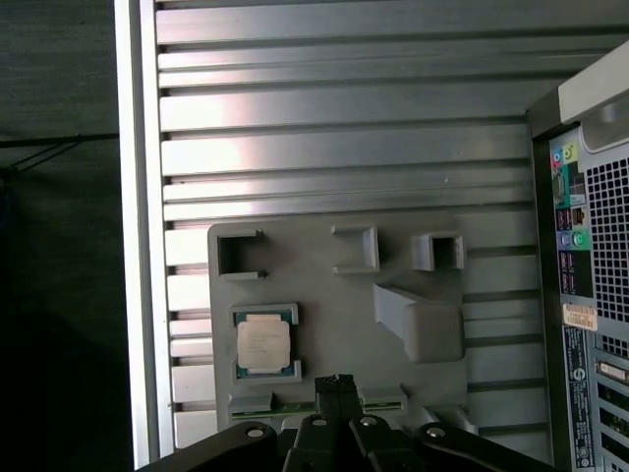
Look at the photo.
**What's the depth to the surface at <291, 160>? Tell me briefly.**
13.7 in, roughly.

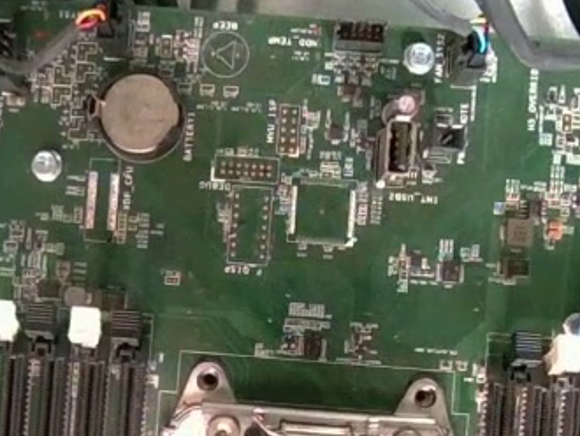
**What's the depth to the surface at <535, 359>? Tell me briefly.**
6.4 in, roughly.

